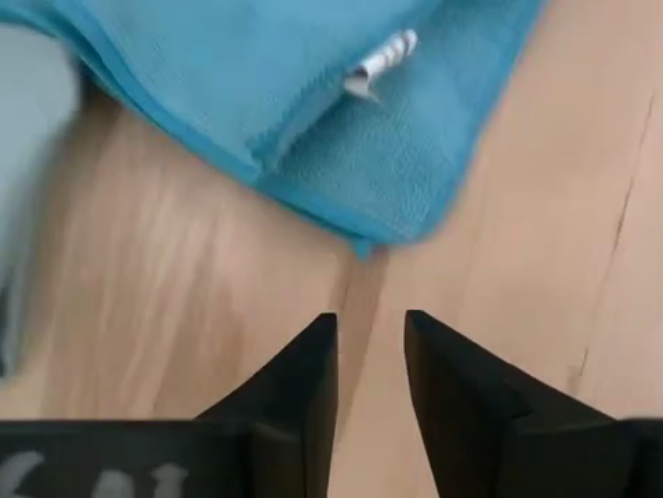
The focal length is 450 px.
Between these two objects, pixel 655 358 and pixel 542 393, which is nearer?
pixel 542 393

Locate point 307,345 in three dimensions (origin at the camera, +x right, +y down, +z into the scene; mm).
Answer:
(-5, 18, 84)

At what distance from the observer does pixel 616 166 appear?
15.2 centimetres

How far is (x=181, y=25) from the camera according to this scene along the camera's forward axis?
0.141 metres

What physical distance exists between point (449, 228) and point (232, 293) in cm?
7.6

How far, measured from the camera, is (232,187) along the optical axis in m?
0.151

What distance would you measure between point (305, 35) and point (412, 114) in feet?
0.138

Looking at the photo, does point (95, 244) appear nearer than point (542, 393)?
No

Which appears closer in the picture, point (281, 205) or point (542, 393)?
point (542, 393)

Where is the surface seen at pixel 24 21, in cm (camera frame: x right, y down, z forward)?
(-9.5, -7.0, 13.7)

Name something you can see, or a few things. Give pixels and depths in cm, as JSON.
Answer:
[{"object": "white tag", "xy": [381, 58], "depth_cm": 13.9}]

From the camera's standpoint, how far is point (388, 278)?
0.150 metres

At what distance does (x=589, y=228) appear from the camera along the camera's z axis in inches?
5.93

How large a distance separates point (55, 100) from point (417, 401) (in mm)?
139

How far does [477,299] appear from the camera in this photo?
0.490 ft

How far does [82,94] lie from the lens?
5.75 inches

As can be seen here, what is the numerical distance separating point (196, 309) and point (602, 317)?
0.446 feet

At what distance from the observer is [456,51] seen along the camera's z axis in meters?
0.150
